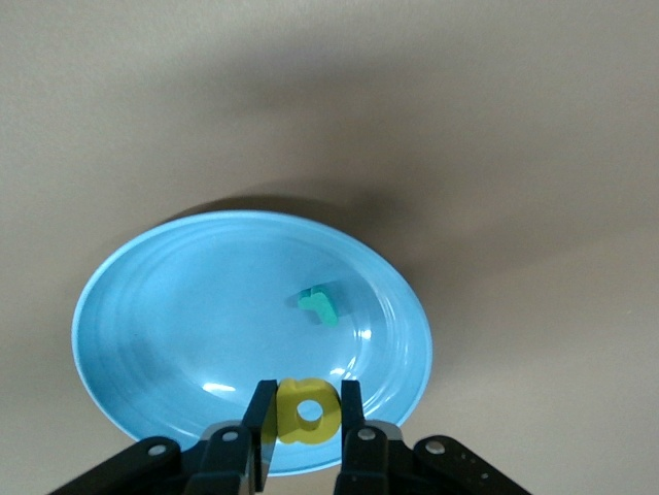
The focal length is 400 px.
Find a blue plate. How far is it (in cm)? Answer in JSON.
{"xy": [188, 317], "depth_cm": 22.9}
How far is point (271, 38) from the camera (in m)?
0.168
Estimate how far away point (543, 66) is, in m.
0.179
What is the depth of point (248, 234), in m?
0.204
